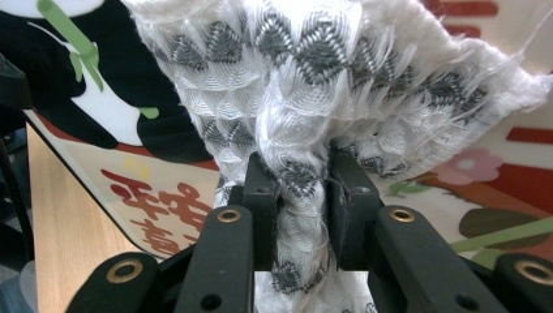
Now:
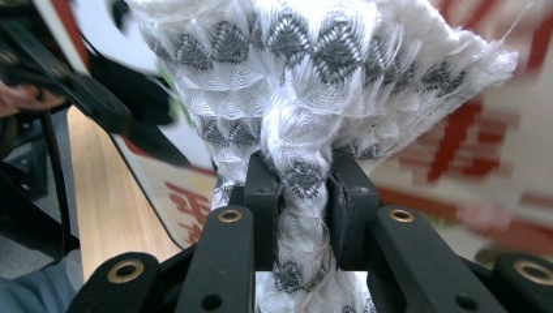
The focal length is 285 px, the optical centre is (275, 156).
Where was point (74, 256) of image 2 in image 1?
[30, 266]
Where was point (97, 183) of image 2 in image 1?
[55, 184]
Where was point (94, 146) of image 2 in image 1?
hidden
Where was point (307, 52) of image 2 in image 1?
moved
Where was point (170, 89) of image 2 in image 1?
[63, 38]
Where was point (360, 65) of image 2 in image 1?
moved
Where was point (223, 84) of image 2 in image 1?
moved
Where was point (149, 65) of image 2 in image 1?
[27, 6]
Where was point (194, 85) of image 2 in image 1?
moved
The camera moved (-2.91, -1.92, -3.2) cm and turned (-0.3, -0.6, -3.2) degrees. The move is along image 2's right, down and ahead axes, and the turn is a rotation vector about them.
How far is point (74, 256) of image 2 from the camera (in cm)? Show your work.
Match in image 1: (30, 266)
Lens distortion: small
Without the rotation = (30, 266) rotated by (0.3, 0.6, 3.2) degrees = (30, 250)
Shift in x = 30 - 74 = -44 px
Pixels from centre = 30 - 275 = -245 px
Depth = (focal length · move right - pixels from centre · move ahead) / shift = (285 · (-2.91) - (-245) · (-3.2)) / (-44) = (-829.35 - 784) / (-44) = -1613.35 / (-44) = 36.7 cm
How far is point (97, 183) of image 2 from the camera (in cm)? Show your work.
Match in image 1: (55, 184)
Lens distortion: small
Without the rotation = (55, 184) rotated by (0.3, 0.6, 3.2) degrees = (59, 170)
Shift in x = 59 - 97 = -38 px
Pixels from centre = 59 - 275 = -216 px
Depth = (focal length · move right - pixels from centre · move ahead) / shift = (285 · (-2.91) - (-216) · (-3.2)) / (-38) = (-829.35 - 691.2) / (-38) = -1520.55 / (-38) = 40.0 cm
